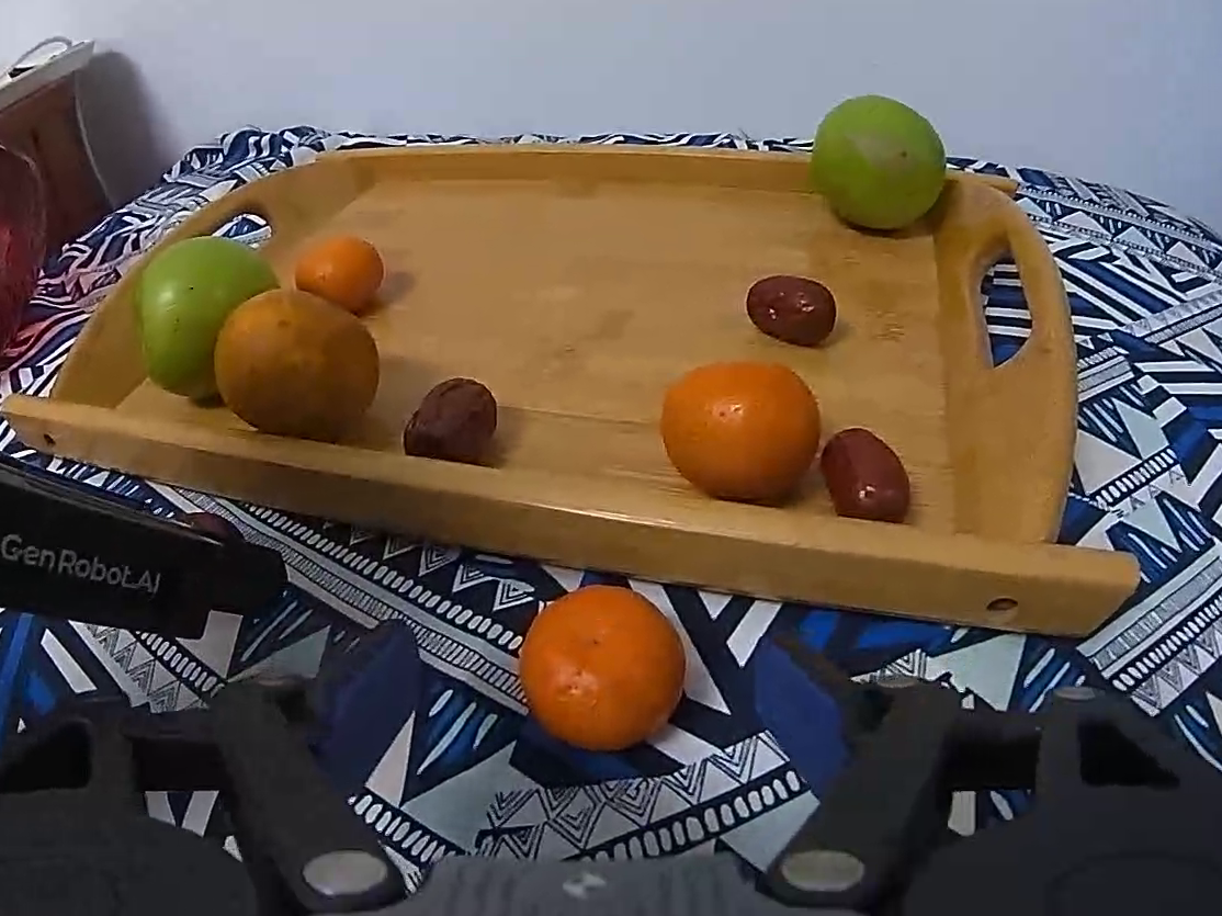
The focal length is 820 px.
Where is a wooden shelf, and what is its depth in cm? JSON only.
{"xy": [59, 122], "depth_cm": 57.2}
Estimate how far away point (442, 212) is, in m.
0.388
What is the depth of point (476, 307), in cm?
31.0
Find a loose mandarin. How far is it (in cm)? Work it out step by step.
Position in the image: (600, 665)
Endpoints: (519, 668), (686, 668)
Span in pixels = 686 - 519 = 167 px
True span ~ 3.5 cm
Distance from the camera = focal length * true span / span in pixels = 820 * 3.5 / 167 = 17.2 cm
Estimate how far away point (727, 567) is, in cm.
19.0
